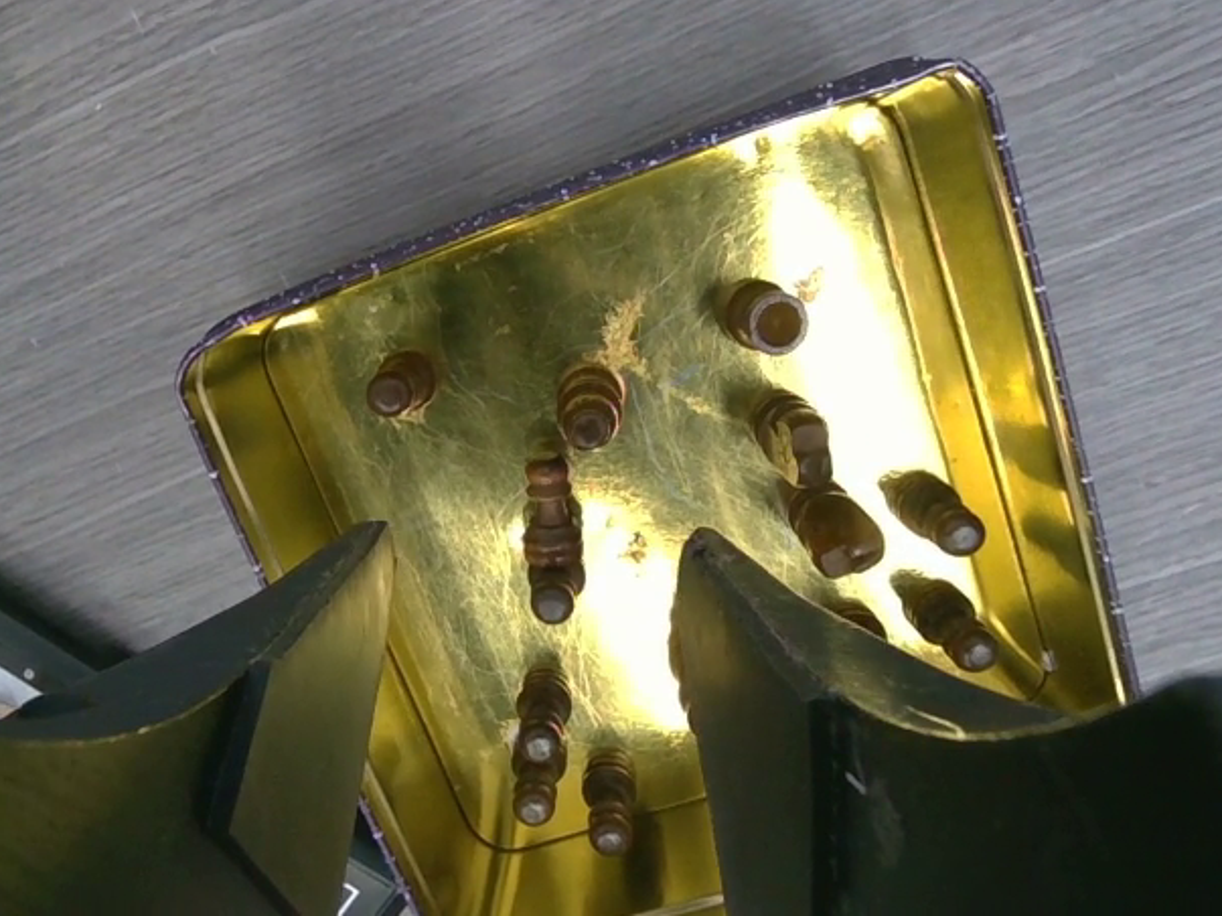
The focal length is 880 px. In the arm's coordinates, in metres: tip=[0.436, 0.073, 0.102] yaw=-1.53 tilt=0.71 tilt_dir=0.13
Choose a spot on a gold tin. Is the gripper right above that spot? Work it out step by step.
Gold tin: pixel (839, 195)
Spot straight below the gripper: (556, 466)
Gap right in the image ≈ 0.069 m
Gap up in the image ≈ 0.065 m
Image right, in the arm's axes = (cos(yaw), sin(yaw)) = (cos(-1.53), sin(-1.53)) = (0.041, -0.999)
Image up, in the arm's axes = (-sin(yaw), cos(yaw)) = (0.999, 0.041)
Move = gap right · image right + gap up · image up = 0.069 · (0.041, -0.999) + 0.065 · (0.999, 0.041) = (0.068, -0.066) m
New position = tip + move = (0.436, 0.073) + (0.068, -0.066) = (0.504, 0.007) m
Length of the move = √(0.068² + (-0.066)²) = 0.095 m
Lined up (within 0.02 m)? 0.095 ≥ 0.02, so no
